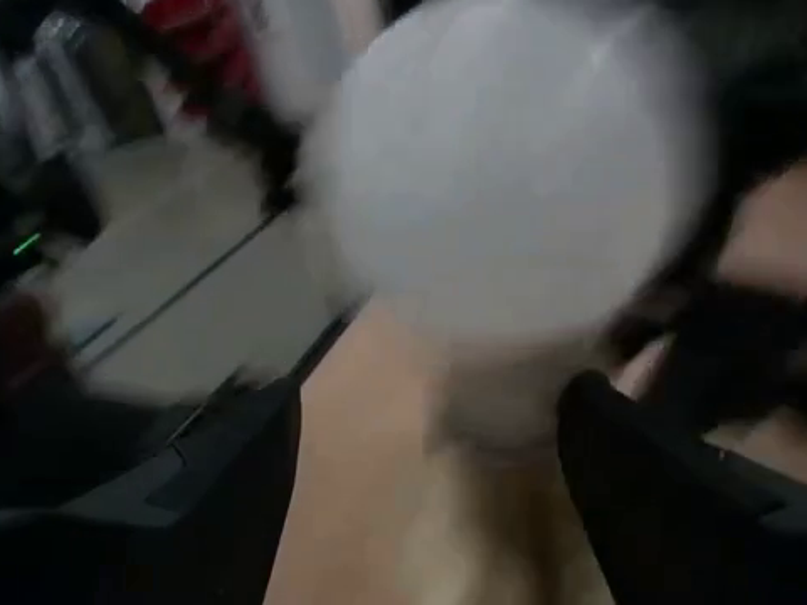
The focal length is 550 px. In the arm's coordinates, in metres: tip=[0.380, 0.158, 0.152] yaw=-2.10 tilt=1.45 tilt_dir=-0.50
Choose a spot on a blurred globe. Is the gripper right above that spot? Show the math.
Blurred globe: at (520, 168)
Going straight down, the gripper lands at: (425, 397)
Error right in the picture ≈ 0.025 m
Error up in the picture ≈ -0.003 m
Picture right, in the arm's axes = (cos(yaw), sin(yaw)) = (cos(-2.10), sin(-2.10)) = (-0.505, -0.863)
Picture up, in the arm's axes = (-sin(yaw), cos(yaw)) = (0.863, -0.505)
Move = error right · picture right + error up · picture up = 0.025 · (-0.505, -0.863) + (-0.003) · (0.863, -0.505) = (-0.015, -0.020) m
Target = tip + move = (0.380, 0.158) + (-0.015, -0.020) = (0.365, 0.138) m
Length of the move = √((-0.015)² + (-0.020)²) = 0.025 m
Lined up (within 0.02 m)? 0.025 ≥ 0.02, so no
